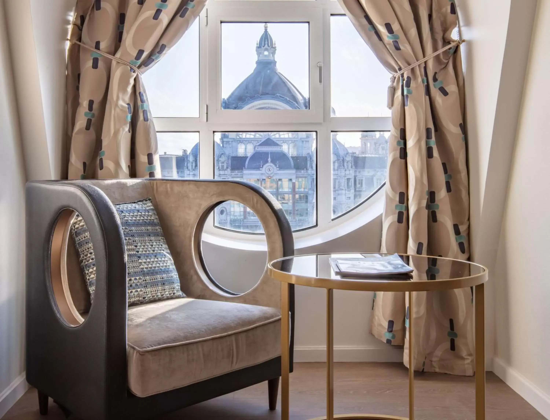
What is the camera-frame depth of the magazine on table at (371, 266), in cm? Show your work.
Opposite edges: (332, 269), (407, 264)
Physical span across the view ≈ 19.0 cm
Apparent span = √((407 − 332)² + (269 − 264)²) = 75 px
Focal length ≈ 480 px
Depth = focal length × physical span / apparent span = 480 × 19.0 / 75 = 121.6 cm
